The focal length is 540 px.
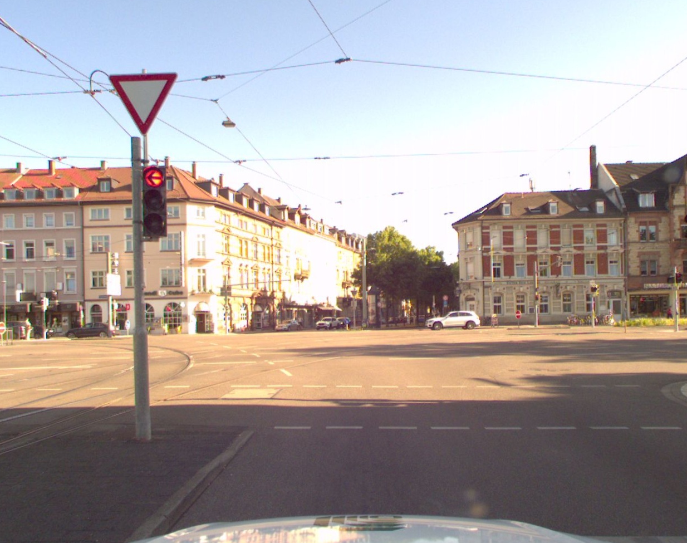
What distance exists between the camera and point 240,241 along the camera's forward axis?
66842 millimetres

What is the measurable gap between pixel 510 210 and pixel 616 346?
40.0 meters

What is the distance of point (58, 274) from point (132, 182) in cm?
5958

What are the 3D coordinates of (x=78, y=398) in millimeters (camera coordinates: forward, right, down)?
(9561, -4706, 2245)

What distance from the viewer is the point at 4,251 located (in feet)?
195

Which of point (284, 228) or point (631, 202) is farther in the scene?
point (284, 228)

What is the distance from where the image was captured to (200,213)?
196 ft

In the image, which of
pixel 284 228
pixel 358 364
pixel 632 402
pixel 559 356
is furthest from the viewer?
pixel 284 228

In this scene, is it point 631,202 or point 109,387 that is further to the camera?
point 631,202

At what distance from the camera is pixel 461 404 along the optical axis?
28.1ft

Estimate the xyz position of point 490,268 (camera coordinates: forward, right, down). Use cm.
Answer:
(5744, 1576, -28)

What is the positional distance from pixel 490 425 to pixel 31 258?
207 ft

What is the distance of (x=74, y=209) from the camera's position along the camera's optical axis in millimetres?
59413

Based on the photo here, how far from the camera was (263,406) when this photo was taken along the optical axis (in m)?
8.24

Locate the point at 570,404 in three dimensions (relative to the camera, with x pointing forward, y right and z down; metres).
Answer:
(8.44, 3.64, 2.10)

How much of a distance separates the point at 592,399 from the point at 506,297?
49980 mm

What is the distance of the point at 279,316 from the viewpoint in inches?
2977

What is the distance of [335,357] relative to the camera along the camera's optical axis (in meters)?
17.4

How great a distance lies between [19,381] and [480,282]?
50.0m

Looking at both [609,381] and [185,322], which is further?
[185,322]

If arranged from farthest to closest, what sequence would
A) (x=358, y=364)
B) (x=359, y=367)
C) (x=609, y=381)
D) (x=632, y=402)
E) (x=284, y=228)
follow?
(x=284, y=228) → (x=358, y=364) → (x=359, y=367) → (x=609, y=381) → (x=632, y=402)

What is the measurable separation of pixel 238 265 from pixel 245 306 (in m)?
5.41

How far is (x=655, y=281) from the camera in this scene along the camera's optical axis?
56.8 metres
